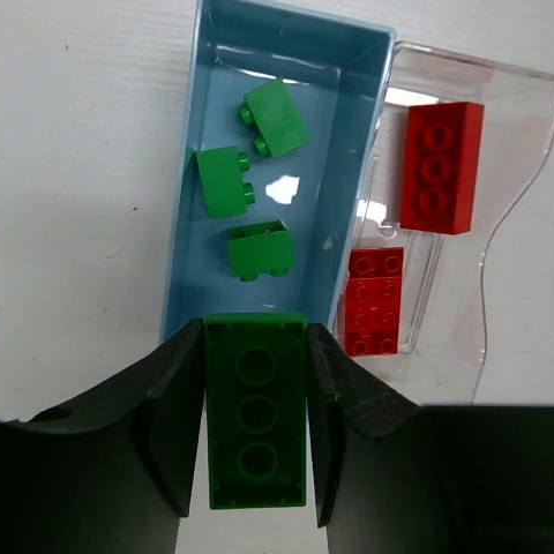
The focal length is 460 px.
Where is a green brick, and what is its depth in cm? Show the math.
Location: (256, 351)
Endpoints: (255, 314), (260, 507)
Apparent size = sqrt((260 - 255)^2 + (507 - 314)^2) = 193 px
Actual size ≈ 6.2 cm
Depth = focal length * actual size / apparent size = 460 * 6.2 / 193 = 14.8 cm
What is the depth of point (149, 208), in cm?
24.8
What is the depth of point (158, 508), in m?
0.087
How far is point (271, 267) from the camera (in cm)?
22.7
